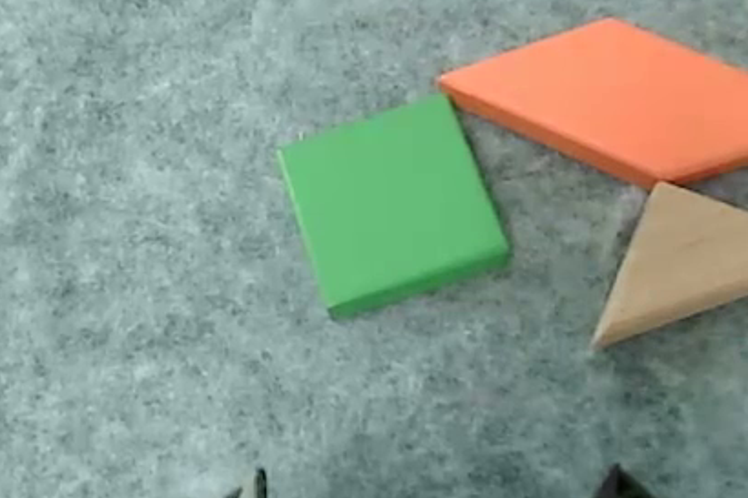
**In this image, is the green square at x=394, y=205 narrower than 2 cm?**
No.

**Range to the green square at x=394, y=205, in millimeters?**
143 mm.

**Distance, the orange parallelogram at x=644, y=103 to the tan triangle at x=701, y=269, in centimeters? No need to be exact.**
3 cm.

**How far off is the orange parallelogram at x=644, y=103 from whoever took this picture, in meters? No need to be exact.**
0.15 m.

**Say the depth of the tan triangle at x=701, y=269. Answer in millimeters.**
137 mm.

